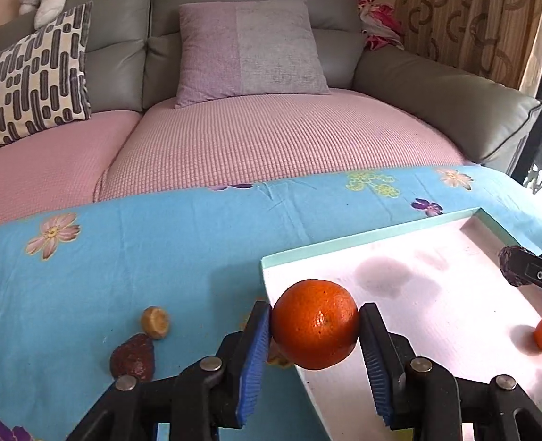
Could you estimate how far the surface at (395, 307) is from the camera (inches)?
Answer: 8.9 inches
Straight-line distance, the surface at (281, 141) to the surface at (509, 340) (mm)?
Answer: 433 millimeters
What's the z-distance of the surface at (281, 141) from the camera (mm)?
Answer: 479 millimeters
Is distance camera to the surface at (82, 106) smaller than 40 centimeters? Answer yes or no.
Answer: no
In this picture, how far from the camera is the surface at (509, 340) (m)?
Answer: 0.183 meters
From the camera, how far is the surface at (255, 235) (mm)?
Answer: 301 millimeters
